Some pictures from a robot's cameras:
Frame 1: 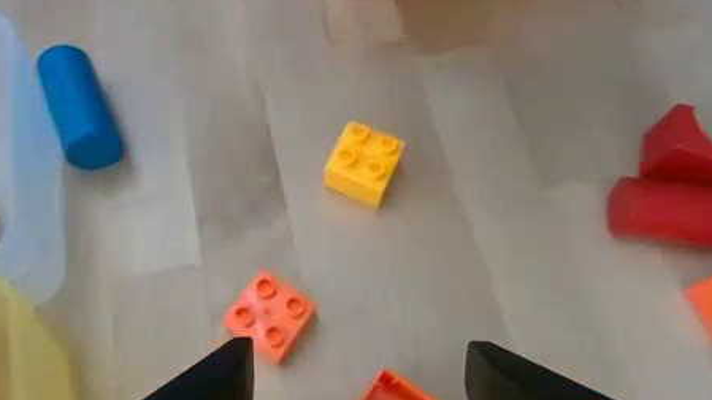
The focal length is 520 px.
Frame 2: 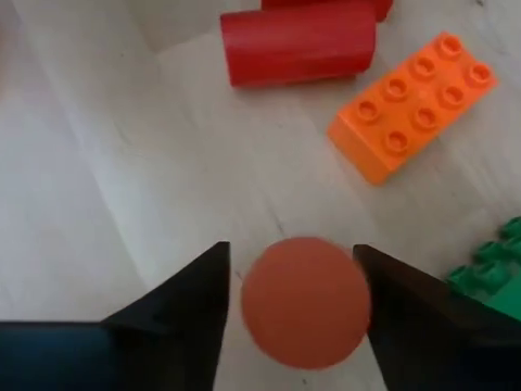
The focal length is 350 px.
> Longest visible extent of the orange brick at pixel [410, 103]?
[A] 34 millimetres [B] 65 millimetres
[B] 65 millimetres
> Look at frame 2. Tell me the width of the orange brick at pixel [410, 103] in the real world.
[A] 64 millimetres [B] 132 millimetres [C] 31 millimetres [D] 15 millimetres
[C] 31 millimetres
